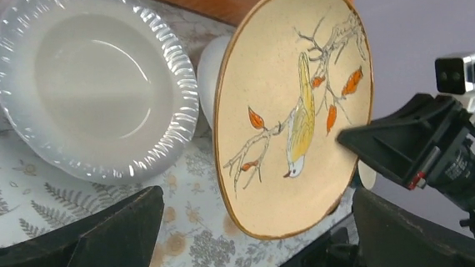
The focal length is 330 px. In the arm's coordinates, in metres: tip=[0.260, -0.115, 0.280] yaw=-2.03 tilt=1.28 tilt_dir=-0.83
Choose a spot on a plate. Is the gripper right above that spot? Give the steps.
Plate: pixel (295, 84)
Going straight down, the gripper lands at: (52, 212)
Gap right in the picture ≈ 0.083 m
Gap up in the picture ≈ 0.094 m
Picture right, in the arm's axes = (cos(yaw), sin(yaw)) = (cos(-2.03), sin(-2.03)) = (-0.443, -0.896)
Picture up, in the arm's axes = (-sin(yaw), cos(yaw)) = (0.896, -0.443)
Move = gap right * picture right + gap up * picture up = 0.083 * (-0.443, -0.896) + 0.094 * (0.896, -0.443) = (0.047, -0.116) m
Target = tip + move = (0.260, -0.115) + (0.047, -0.116) = (0.307, -0.231) m
Distance to move = sqrt(0.047^2 + (-0.116)^2) = 0.125 m
Lined up (within 0.02 m)? 0.125 >= 0.02, so no
